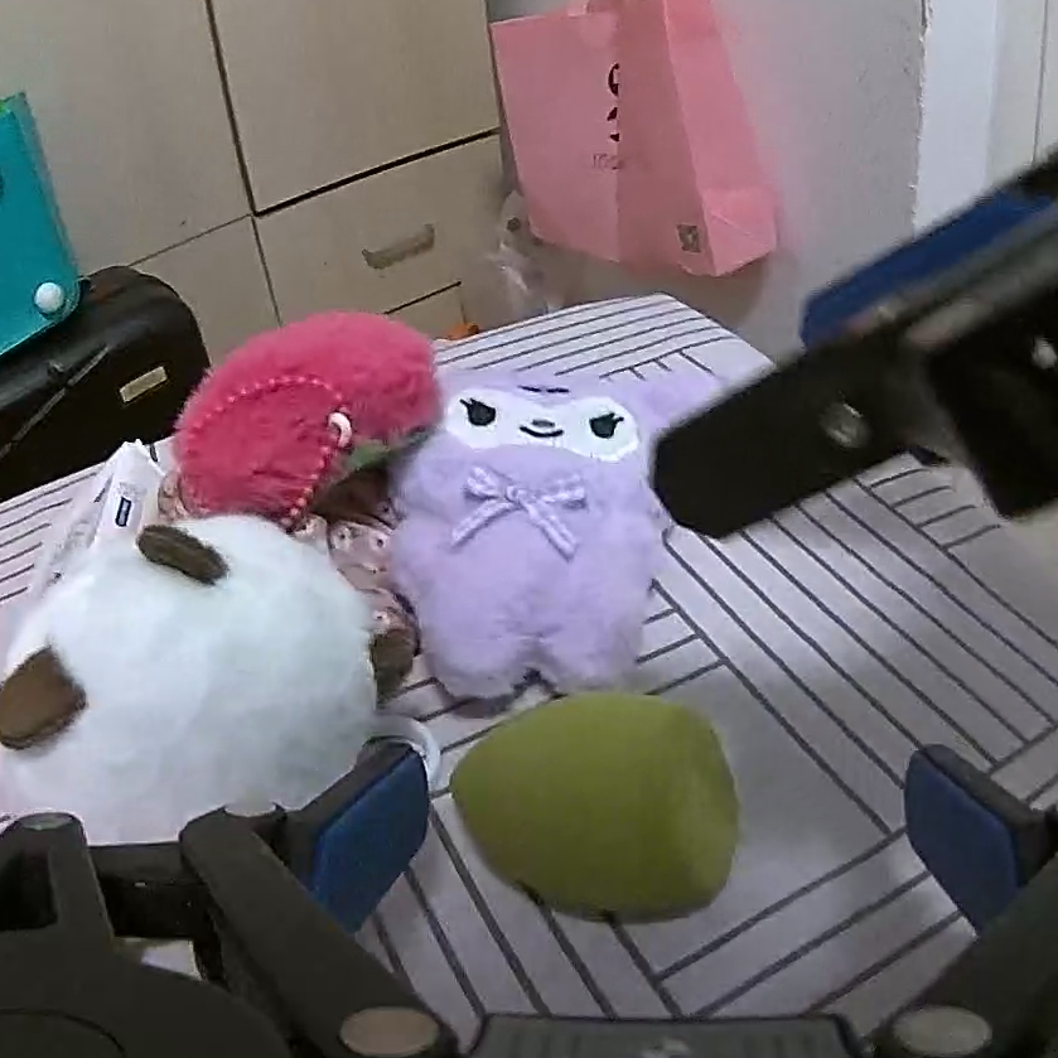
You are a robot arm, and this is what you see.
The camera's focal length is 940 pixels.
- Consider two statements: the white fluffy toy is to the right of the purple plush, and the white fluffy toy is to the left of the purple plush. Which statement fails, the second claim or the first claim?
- the first claim
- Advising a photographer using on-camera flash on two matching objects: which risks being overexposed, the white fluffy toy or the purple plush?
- the white fluffy toy
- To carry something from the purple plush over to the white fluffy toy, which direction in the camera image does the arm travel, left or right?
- left
